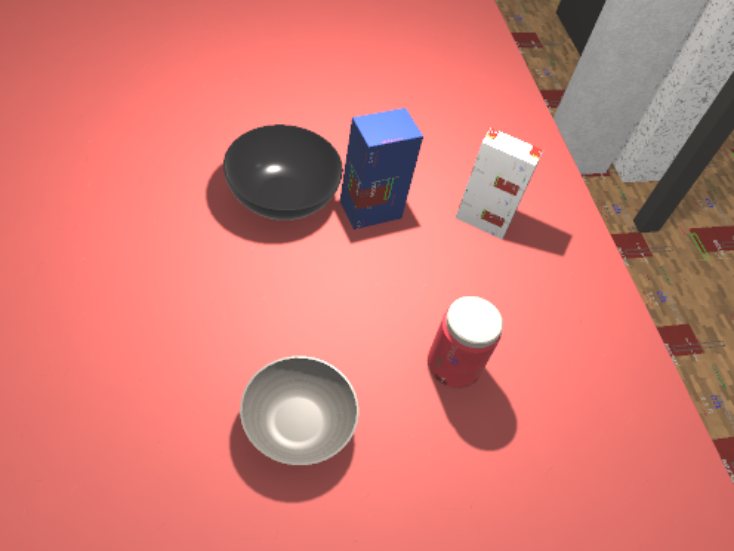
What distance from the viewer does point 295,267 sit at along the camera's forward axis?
3.611 ft

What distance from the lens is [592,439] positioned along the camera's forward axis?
3.256ft

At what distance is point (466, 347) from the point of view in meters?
0.923

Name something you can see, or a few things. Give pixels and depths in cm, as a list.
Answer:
- bowl (283,171): 121.1 cm
- box (379,166): 105.7 cm
- jar (465,341): 91.3 cm

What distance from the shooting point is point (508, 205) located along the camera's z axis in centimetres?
113.0

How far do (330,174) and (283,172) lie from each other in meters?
0.089

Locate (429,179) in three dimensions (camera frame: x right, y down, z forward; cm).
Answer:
(11.3, -17.2, 125.4)

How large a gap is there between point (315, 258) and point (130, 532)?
483 millimetres

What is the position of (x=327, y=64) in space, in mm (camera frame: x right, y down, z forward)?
(-79, -426, 1409)

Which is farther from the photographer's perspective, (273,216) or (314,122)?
(314,122)

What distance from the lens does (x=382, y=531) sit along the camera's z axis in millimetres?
877

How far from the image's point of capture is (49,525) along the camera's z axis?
828 millimetres

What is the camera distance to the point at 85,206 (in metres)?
1.116

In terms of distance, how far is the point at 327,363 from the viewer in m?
0.963

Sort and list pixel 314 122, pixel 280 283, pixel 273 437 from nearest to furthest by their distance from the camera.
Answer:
pixel 273 437
pixel 280 283
pixel 314 122

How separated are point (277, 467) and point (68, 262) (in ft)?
1.483

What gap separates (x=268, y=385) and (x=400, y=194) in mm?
384

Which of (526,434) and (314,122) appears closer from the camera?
(526,434)
